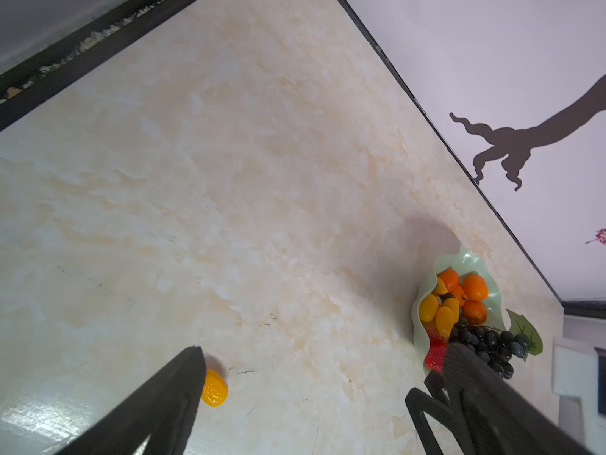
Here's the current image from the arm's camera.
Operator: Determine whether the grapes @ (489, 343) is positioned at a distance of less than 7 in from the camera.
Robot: no
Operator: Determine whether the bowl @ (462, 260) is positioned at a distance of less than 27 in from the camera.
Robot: yes
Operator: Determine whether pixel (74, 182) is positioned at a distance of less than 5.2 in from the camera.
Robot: no
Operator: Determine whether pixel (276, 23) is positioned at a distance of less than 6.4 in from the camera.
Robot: no
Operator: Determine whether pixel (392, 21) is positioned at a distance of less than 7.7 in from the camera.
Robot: no
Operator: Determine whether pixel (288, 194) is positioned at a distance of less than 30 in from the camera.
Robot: yes
